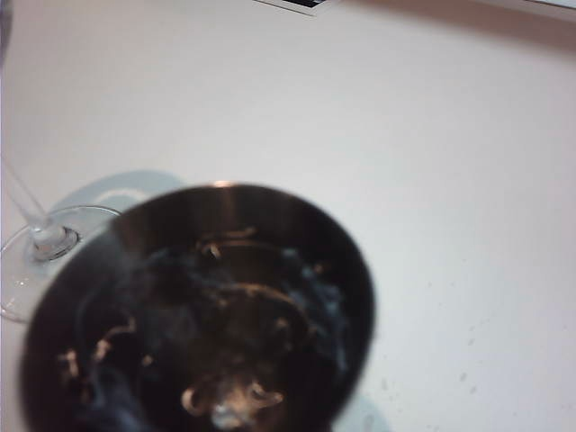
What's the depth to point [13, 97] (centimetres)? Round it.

33 centimetres

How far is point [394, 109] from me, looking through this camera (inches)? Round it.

12 inches

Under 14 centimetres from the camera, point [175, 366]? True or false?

false

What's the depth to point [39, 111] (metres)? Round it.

0.31 metres

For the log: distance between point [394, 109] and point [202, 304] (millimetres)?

194 millimetres

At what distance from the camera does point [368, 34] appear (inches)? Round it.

15 inches

